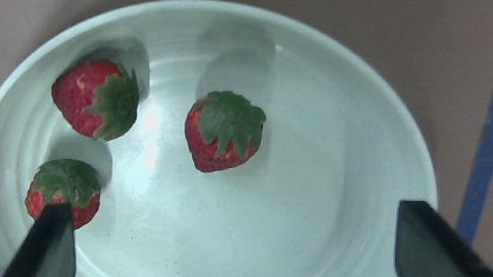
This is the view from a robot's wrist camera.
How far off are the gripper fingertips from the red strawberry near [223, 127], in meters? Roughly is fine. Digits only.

0.05

